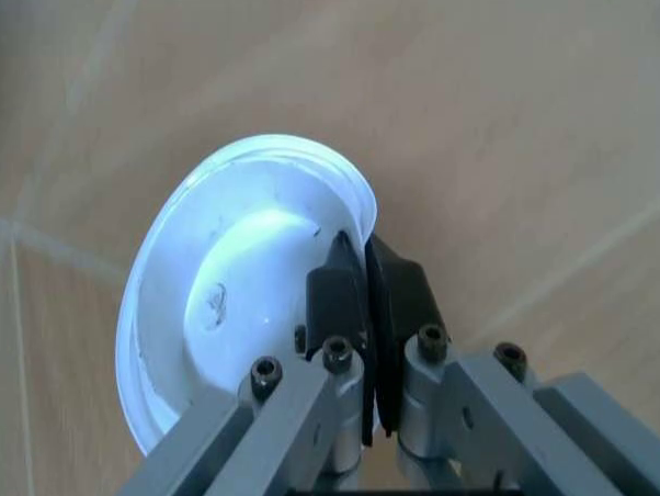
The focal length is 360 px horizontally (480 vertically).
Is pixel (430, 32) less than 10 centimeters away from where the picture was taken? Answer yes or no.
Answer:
no
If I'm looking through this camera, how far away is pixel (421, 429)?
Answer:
about 9.1 centimeters
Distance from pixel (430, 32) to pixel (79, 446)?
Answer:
about 22.7 centimeters
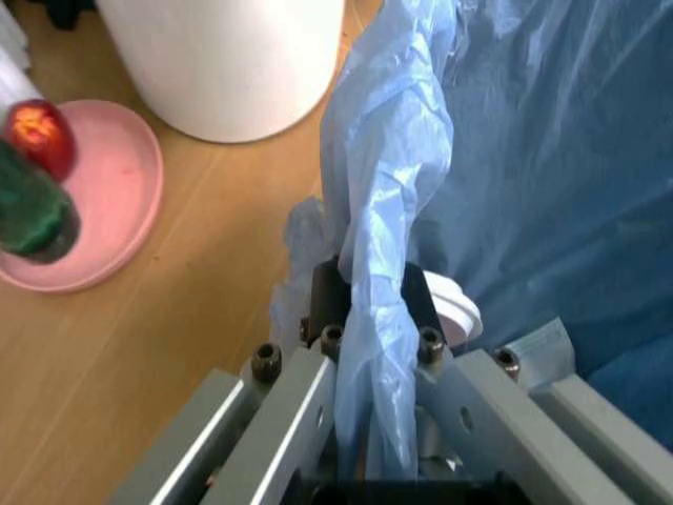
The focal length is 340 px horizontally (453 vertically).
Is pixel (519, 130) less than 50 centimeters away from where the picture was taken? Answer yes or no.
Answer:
yes
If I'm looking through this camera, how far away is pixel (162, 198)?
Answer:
about 46.7 centimeters
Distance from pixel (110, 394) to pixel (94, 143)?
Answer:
about 26.2 centimeters
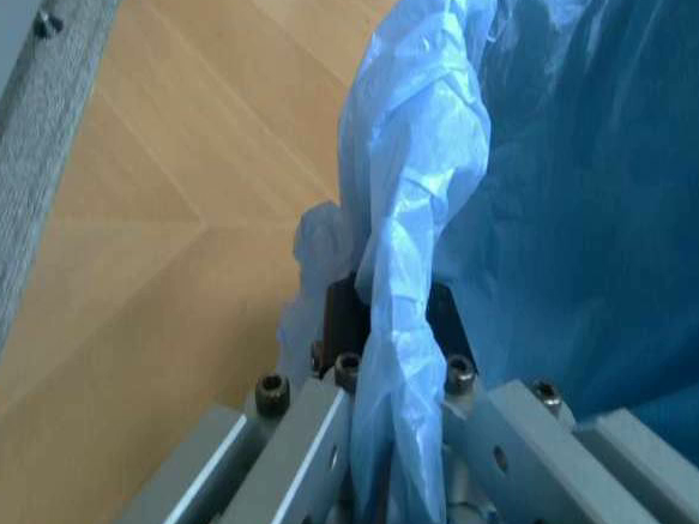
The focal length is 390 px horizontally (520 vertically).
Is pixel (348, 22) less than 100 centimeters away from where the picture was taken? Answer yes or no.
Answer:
yes
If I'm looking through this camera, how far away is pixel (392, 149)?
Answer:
about 10.2 centimeters
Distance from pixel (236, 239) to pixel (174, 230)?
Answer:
about 8.4 centimeters
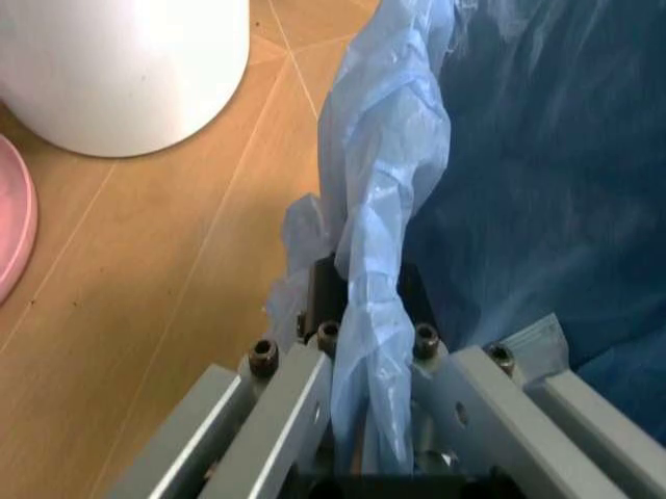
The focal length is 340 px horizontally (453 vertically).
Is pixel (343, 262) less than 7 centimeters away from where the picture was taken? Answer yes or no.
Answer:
no
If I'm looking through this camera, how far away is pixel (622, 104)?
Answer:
about 16.9 centimeters
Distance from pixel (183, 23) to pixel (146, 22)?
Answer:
about 3.9 centimeters
